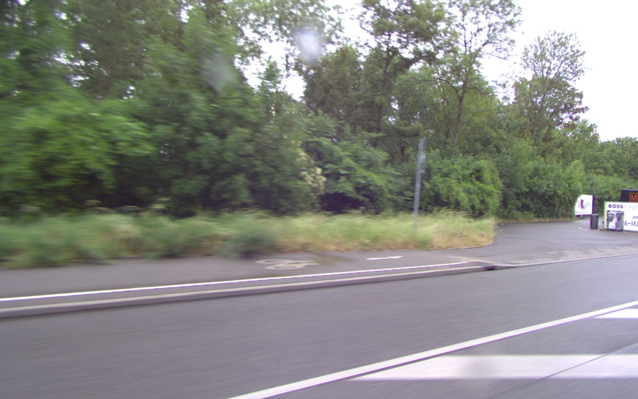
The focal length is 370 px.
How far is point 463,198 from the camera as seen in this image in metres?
22.3

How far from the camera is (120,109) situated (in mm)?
12238

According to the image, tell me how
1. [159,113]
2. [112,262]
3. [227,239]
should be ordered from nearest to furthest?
1. [112,262]
2. [227,239]
3. [159,113]

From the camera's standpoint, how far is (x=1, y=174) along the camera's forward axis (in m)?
10.1

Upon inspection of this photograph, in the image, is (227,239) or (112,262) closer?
(112,262)

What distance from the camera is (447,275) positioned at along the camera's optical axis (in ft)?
27.0

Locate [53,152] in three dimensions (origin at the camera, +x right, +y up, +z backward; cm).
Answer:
(-715, 121, -1049)

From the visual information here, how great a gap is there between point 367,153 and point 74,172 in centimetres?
1200

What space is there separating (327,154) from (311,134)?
1.21 meters

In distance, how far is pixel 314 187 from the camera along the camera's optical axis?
649 inches

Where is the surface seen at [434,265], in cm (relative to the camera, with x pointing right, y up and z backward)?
(276, -150, -877)

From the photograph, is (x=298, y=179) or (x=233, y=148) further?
(x=298, y=179)

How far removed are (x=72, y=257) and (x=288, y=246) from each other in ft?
15.4

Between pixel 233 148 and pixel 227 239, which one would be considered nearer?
pixel 227 239

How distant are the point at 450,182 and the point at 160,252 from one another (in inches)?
703

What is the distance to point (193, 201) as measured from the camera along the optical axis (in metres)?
12.7

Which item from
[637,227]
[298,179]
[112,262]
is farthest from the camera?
[637,227]

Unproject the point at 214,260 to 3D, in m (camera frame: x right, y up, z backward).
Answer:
(-2.25, -1.27, -8.20)

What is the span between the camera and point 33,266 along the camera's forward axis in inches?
273

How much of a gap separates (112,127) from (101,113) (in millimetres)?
994

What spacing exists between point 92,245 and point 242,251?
10.00ft

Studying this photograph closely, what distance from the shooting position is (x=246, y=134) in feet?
38.4

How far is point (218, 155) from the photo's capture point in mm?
11927
